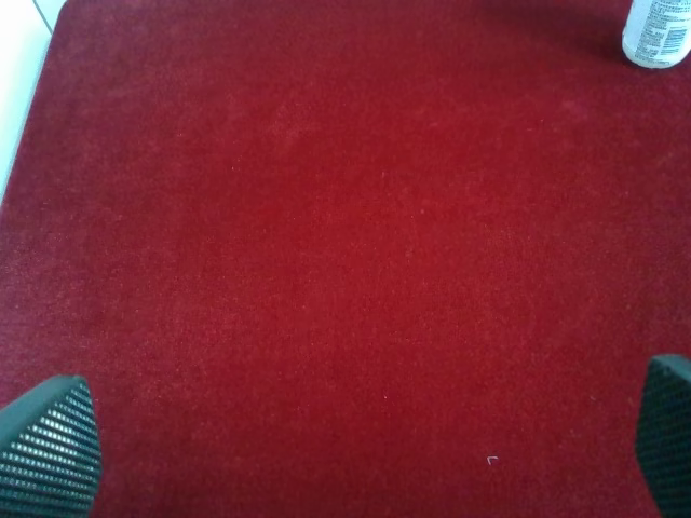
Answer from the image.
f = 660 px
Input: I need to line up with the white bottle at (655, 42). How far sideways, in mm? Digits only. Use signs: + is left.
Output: -217
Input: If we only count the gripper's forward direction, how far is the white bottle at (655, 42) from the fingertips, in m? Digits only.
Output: 0.39
